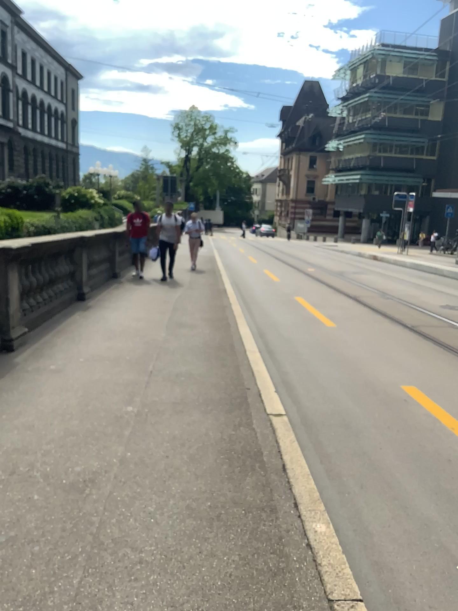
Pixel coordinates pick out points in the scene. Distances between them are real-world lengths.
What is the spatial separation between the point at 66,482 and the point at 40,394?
1.52m

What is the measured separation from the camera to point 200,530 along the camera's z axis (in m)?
2.52

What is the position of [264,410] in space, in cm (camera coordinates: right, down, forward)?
(30, 91, 420)

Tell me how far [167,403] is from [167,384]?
1.62ft

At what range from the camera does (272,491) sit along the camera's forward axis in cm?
295

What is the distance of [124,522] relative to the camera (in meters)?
2.54

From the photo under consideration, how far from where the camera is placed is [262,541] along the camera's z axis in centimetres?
246

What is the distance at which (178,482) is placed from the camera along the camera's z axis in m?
2.97

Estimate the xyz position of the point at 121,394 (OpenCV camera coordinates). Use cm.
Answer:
(-91, 81, 439)

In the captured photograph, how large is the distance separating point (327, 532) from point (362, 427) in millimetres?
1786

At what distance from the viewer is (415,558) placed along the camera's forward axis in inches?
101

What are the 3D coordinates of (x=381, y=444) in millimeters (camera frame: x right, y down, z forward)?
(1168, 1103, 3906)

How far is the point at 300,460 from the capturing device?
339 cm

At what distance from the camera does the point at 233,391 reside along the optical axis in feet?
15.4

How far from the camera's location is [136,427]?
12.2 feet

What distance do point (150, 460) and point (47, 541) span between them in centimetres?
93

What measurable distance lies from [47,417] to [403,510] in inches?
98.1
